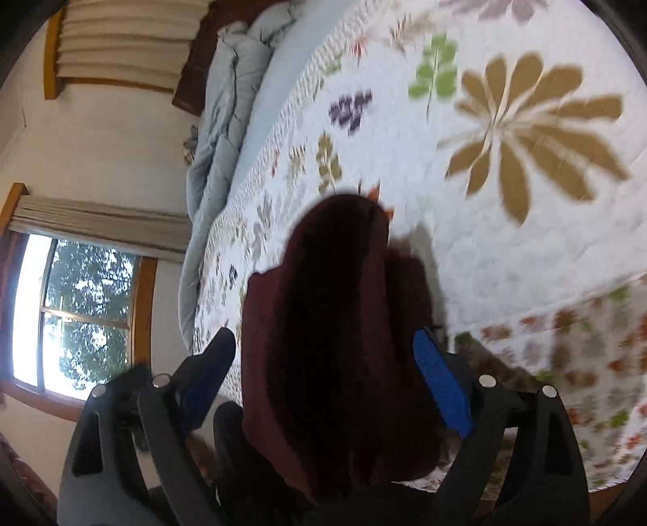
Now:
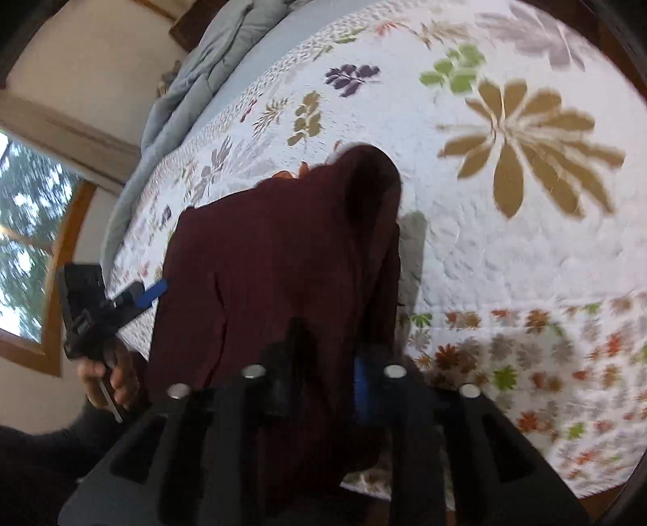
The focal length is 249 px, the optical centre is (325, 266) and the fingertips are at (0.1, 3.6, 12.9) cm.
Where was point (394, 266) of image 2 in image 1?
[425, 294]
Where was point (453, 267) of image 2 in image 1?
[479, 286]
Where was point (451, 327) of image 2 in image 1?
[488, 341]
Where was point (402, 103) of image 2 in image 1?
[401, 126]
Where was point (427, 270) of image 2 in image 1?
[457, 293]
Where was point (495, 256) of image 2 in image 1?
[514, 266]
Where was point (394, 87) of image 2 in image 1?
[390, 110]
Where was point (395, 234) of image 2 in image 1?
[418, 266]
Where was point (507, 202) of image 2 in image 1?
[517, 208]
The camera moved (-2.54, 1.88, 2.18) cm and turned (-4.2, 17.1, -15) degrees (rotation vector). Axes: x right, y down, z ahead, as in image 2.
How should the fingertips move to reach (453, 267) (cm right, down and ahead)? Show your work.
Same point in image 1: (479, 286)
Lens distortion: too large to triangulate
Depth by eye ~ 12.3 cm
Right of the camera ~ 7.0 cm
Down from the camera ~ 0.1 cm
Offset = (right, down, depth) - fingertips = (7.0, 0.1, 12.3) - (0.1, 3.6, 12.9) = (6.9, -3.5, -0.6) cm
If I closed now, would that point be between the fingertips? no
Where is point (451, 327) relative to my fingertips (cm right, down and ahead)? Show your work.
Same point in image 1: (488, 341)
Lens distortion: too large to triangulate
Depth by eye ~ 11.6 cm
Right of the camera ~ 6.6 cm
Down from the camera ~ 3.2 cm
Offset = (right, down, depth) - fingertips = (6.6, 3.2, 11.6) - (0.1, 3.6, 12.9) = (6.5, -0.4, -1.3) cm
If I closed now, would that point be between the fingertips? no
